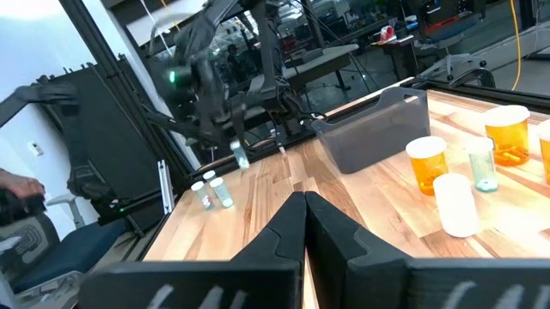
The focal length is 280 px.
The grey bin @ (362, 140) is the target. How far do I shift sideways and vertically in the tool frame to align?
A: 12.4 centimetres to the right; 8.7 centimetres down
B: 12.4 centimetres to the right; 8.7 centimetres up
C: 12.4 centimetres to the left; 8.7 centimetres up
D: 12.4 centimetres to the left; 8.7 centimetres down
A

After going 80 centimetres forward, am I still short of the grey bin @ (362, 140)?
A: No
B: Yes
A

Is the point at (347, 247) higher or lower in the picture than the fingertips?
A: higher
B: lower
B

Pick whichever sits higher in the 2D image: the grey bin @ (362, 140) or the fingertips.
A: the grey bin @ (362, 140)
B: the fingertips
A

